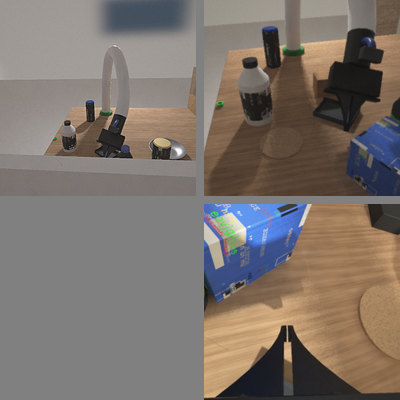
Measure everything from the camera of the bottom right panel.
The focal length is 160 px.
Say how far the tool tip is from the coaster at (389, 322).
The coaster at (389, 322) sits 124 millimeters from the gripper's fingertips.

